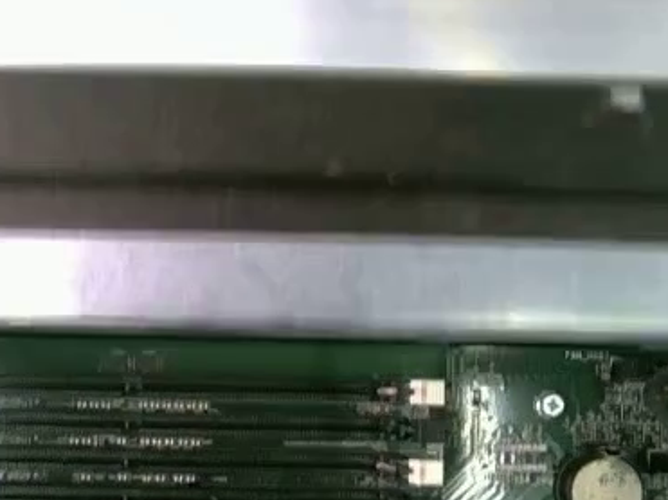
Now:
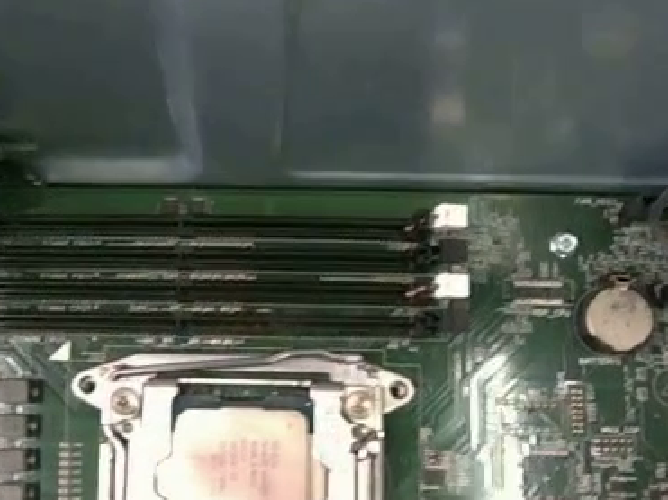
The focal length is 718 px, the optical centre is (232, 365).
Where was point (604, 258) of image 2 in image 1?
[593, 419]
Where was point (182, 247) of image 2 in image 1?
[130, 411]
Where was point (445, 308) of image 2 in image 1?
[418, 493]
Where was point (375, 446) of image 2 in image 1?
out of view
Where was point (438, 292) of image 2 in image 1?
[411, 477]
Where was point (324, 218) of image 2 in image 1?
[288, 378]
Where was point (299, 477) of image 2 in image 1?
out of view
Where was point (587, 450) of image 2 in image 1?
out of view
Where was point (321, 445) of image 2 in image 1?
out of view
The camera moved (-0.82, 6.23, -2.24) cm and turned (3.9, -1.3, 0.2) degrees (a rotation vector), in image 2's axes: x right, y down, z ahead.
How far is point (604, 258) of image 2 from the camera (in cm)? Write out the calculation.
Match in image 1: (593, 419)
Lens distortion: small
Without the rotation = (593, 419) rotated by (-3.9, 1.3, -0.2) degrees = (617, 468)
Parallax in y = 468 − 258 = 210 px
Pixels from centre = 468 − 365 = 103 px
Depth = (focal length × move down − pixels from centre × move ahead) ÷ parallax = (718 × 6.23 − 103 × (-2.24)) ÷ 210 = (4473.14 − (-230.72)) ÷ 210 = 4703.86 ÷ 210 = 22.4 cm
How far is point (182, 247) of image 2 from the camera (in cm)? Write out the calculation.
Match in image 1: (130, 411)
Lens distortion: small
Without the rotation = (130, 411) rotated by (-3.9, 1.3, -0.2) degrees = (146, 460)
Parallax in y = 460 − 247 = 213 px
Pixels from centre = 460 − 365 = 95 px
Depth = (focal length × move down − pixels from centre × move ahead) ÷ parallax = (718 × 6.23 − 95 × (-2.24)) ÷ 213 = (4473.14 − (-212.8)) ÷ 213 = 4685.94 ÷ 213 = 22.0 cm
